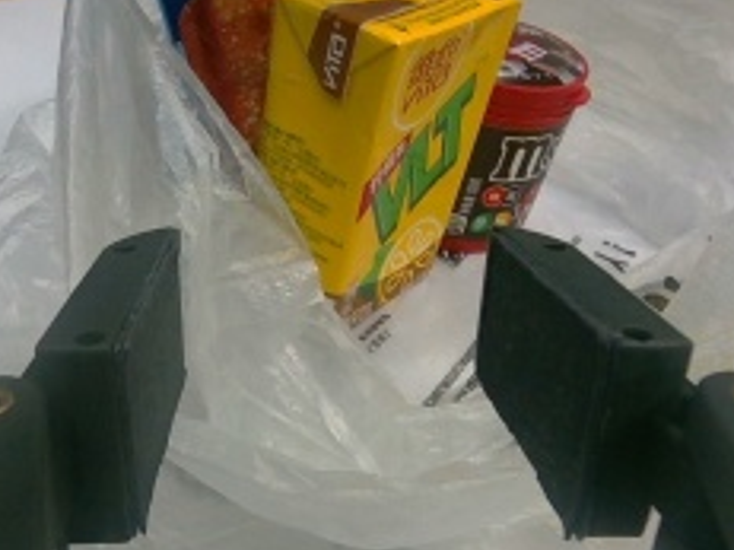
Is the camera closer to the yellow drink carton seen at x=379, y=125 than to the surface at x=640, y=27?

Yep

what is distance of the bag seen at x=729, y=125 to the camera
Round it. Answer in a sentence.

The bag seen at x=729, y=125 sits about 32 cm away.

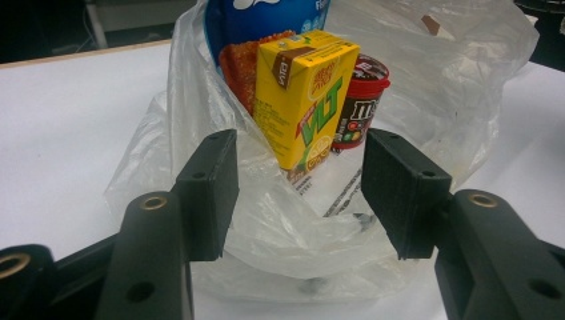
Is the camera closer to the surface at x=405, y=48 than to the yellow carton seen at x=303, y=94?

Nope

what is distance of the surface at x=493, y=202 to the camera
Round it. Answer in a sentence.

The surface at x=493, y=202 sits about 7 cm away.

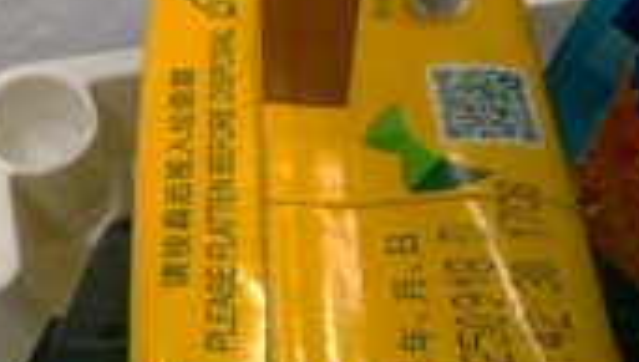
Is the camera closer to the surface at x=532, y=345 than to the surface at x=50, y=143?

Yep

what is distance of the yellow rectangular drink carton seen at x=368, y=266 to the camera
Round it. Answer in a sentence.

The yellow rectangular drink carton seen at x=368, y=266 sits about 7 cm away.

